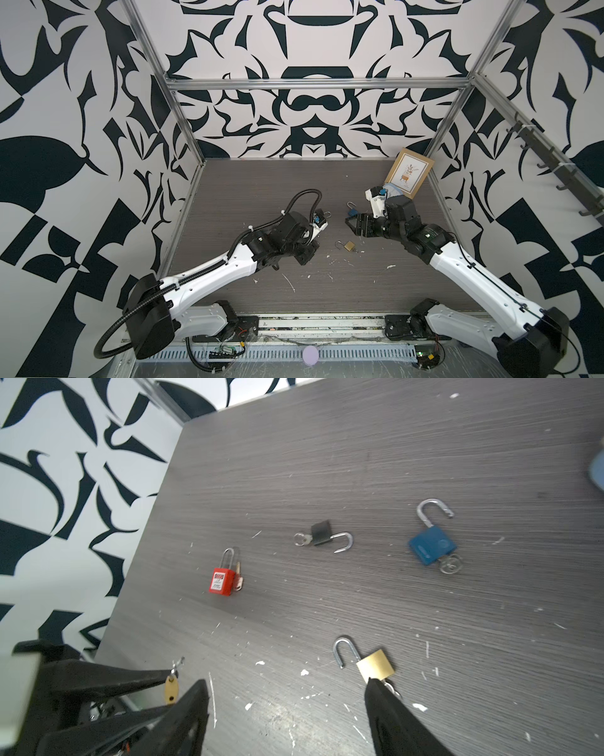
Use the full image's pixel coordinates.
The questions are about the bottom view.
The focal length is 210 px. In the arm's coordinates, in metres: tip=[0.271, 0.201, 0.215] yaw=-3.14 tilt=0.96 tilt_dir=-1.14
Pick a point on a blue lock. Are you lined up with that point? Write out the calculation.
Blue lock: pixel (431, 549)
Spot straight below the gripper: (367, 669)
Offset right in the image: about 0.089 m
Offset up in the image: about 0.123 m
Image right, in the arm's axes = (cos(yaw), sin(yaw)) = (cos(-3.14), sin(-3.14)) = (-1.000, -0.002)
Image up, in the arm's axes = (-sin(yaw), cos(yaw)) = (0.002, -1.000)
Move = offset right * image right + offset up * image up = 0.089 * (-1.000, -0.002) + 0.123 * (0.002, -1.000) = (-0.089, -0.123) m
New position = tip + move = (0.271, 0.201) + (-0.089, -0.123) = (0.182, 0.078) m
Distance to move = sqrt((-0.089)^2 + (-0.123)^2) = 0.152 m
Lined up (within 0.02 m)? 0.152 >= 0.02, so no
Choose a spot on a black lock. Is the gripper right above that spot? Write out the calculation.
Black lock: pixel (321, 533)
Spot straight below the gripper: (367, 669)
Offset right in the image: about -0.044 m
Offset up in the image: about 0.182 m
Image right, in the arm's axes = (cos(yaw), sin(yaw)) = (cos(-3.14), sin(-3.14)) = (-1.000, -0.002)
Image up, in the arm's axes = (-sin(yaw), cos(yaw)) = (0.002, -1.000)
Move = offset right * image right + offset up * image up = -0.044 * (-1.000, -0.002) + 0.182 * (0.002, -1.000) = (0.044, -0.182) m
New position = tip + move = (0.271, 0.201) + (0.044, -0.182) = (0.315, 0.019) m
Distance to move = sqrt(0.044^2 + (-0.182)^2) = 0.187 m
Lined up (within 0.02 m)? 0.187 >= 0.02, so no
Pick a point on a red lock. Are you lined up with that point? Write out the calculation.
Red lock: pixel (222, 580)
Spot straight below the gripper: (367, 669)
Offset right in the image: about -0.237 m
Offset up in the image: about 0.137 m
Image right, in the arm's axes = (cos(yaw), sin(yaw)) = (cos(-3.14), sin(-3.14)) = (-1.000, -0.002)
Image up, in the arm's axes = (-sin(yaw), cos(yaw)) = (0.002, -1.000)
Move = offset right * image right + offset up * image up = -0.237 * (-1.000, -0.002) + 0.137 * (0.002, -1.000) = (0.237, -0.137) m
New position = tip + move = (0.271, 0.201) + (0.237, -0.137) = (0.508, 0.064) m
Distance to move = sqrt(0.237^2 + (-0.137)^2) = 0.274 m
Lined up (within 0.02 m)? 0.274 >= 0.02, so no
